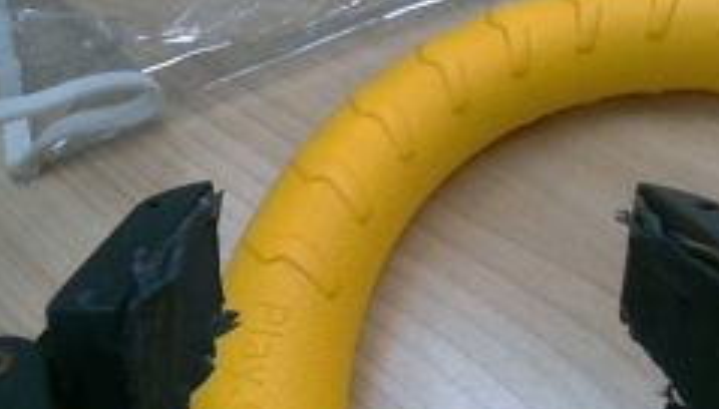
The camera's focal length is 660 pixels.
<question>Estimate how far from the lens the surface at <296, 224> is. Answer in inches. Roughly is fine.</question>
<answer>It's about 7 inches away.</answer>
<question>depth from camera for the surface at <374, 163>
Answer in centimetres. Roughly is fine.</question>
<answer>I'd say 18 centimetres.</answer>
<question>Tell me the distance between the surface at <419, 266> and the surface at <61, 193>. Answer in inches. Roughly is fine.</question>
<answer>They're about 5 inches apart.</answer>
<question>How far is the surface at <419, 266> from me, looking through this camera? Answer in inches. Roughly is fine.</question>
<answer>Its depth is about 8 inches.</answer>
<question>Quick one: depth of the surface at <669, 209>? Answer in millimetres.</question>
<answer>I'd estimate 89 millimetres.</answer>
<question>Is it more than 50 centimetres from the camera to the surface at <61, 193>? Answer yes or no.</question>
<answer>No</answer>
